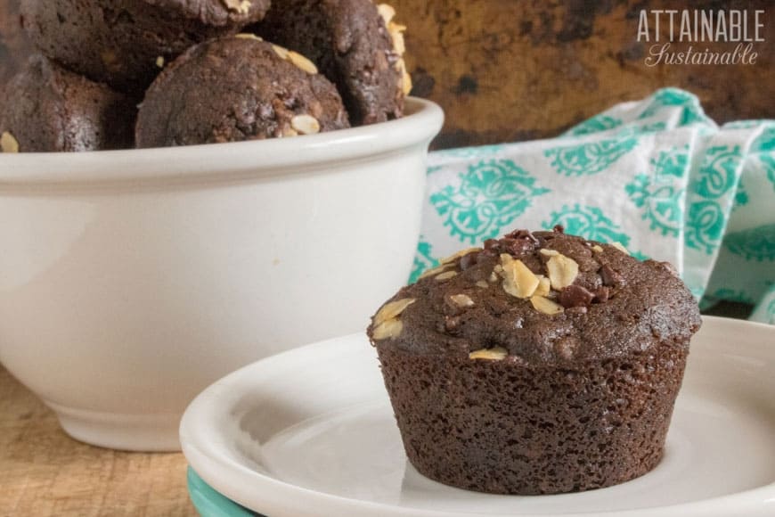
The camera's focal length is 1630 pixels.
Q1. What does the muffin top at pixel (539, 304) measure lengthwise in inches?
A1. ~3 inches

